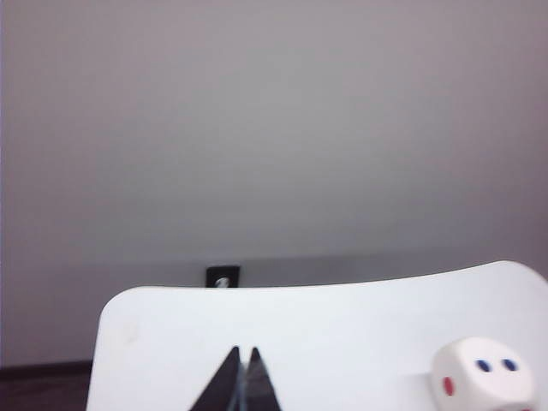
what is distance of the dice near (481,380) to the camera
Approximately 40cm.
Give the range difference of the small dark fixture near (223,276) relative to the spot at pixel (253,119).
25cm farther.
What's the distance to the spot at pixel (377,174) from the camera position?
The spot at pixel (377,174) sits about 93cm away.
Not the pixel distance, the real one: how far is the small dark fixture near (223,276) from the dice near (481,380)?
My estimate is 72cm.
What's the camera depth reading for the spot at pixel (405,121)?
The spot at pixel (405,121) sits about 85cm away.
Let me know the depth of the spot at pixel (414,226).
106cm from the camera.
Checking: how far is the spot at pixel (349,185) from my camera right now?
Roughly 93cm.
